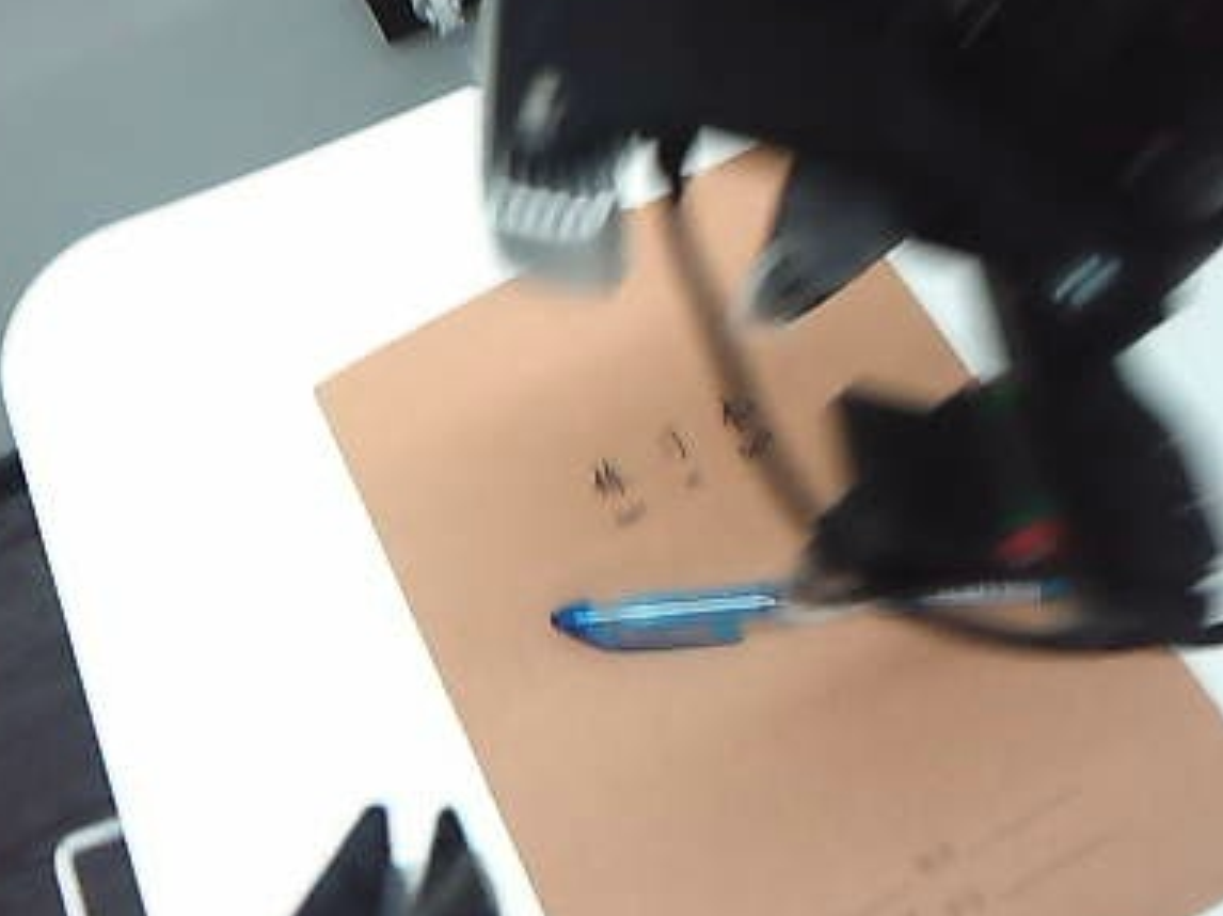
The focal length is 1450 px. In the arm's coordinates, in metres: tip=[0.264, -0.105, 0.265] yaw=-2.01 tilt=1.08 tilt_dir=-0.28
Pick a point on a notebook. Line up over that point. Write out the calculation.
Notebook: pixel (904, 792)
Where the gripper would land: below the picture
Error right in the picture ≈ 0.020 m
Error up in the picture ≈ 0.070 m
Picture right, in the arm's axes = (cos(yaw), sin(yaw)) = (cos(-2.01), sin(-2.01)) = (-0.425, -0.905)
Picture up, in the arm's axes = (-sin(yaw), cos(yaw)) = (0.905, -0.425)
Move = error right × picture right + error up × picture up = 0.020 × (-0.425, -0.905) + 0.070 × (0.905, -0.425) = (0.055, -0.048) m
Goal = tip + move = (0.264, -0.105) + (0.055, -0.048) = (0.319, -0.153) m
Length of the move = √(0.055² + (-0.048)²) = 0.073 m
Lined up before the move (within 0.02 m)? 0.073 ≥ 0.02, so no
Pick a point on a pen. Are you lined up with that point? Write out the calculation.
Pen: pixel (696, 616)
Where the gripper would land: below the picture
Error right in the picture ≈ -0.031 m
Error up in the picture ≈ 0.117 m
Picture right, in the arm's axes = (cos(yaw), sin(yaw)) = (cos(-2.01), sin(-2.01)) = (-0.425, -0.905)
Picture up, in the arm's axes = (-sin(yaw), cos(yaw)) = (0.905, -0.425)
Move = error right × picture right + error up × picture up = -0.031 × (-0.425, -0.905) + 0.117 × (0.905, -0.425) = (0.119, -0.022) m
Goal = tip + move = (0.264, -0.105) + (0.119, -0.022) = (0.383, -0.127) m
Length of the move = √(0.119² + (-0.022)²) = 0.121 m
Lined up (within 0.02 m)? 0.121 ≥ 0.02, so no
